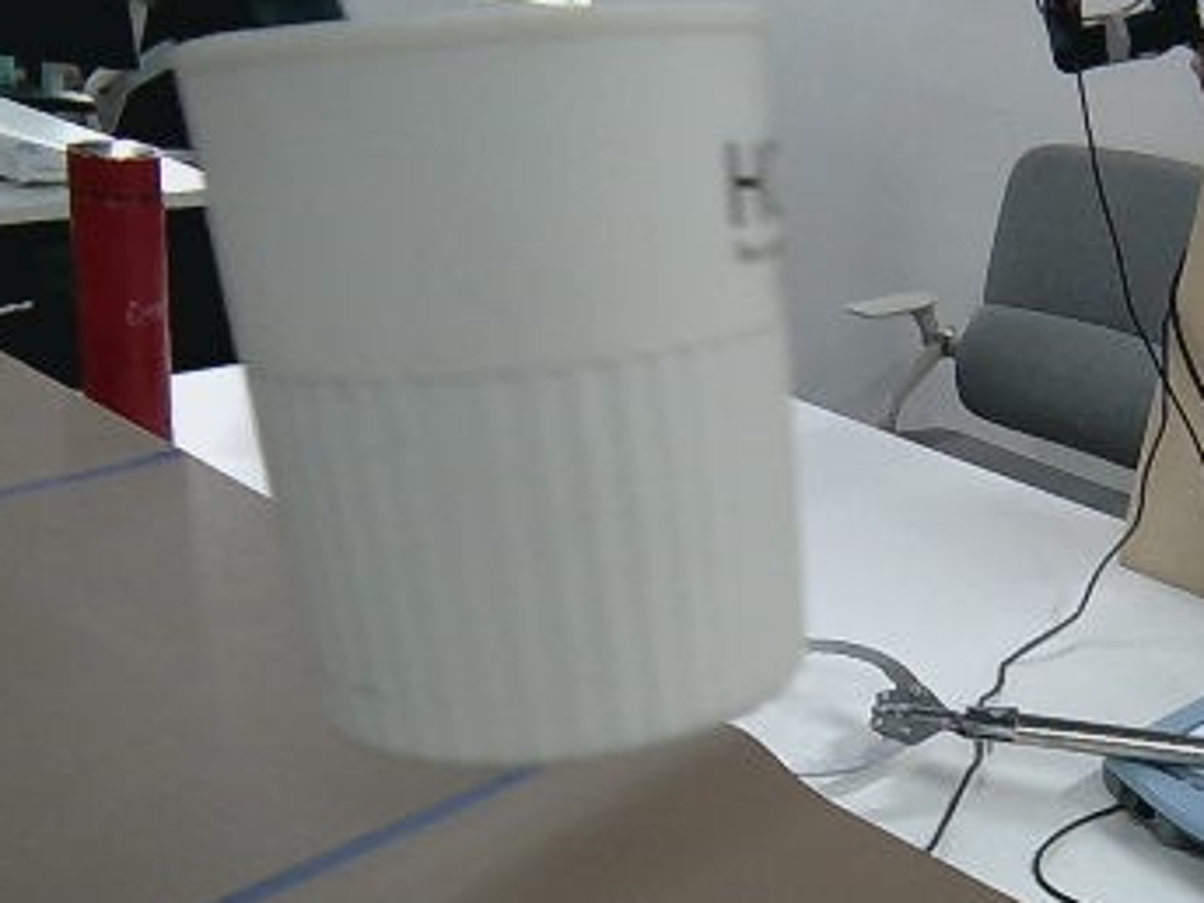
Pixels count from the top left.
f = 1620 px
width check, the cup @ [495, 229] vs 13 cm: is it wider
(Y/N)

N

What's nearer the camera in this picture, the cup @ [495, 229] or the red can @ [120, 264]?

cup

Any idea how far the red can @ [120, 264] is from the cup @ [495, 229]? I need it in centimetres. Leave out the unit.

107.8

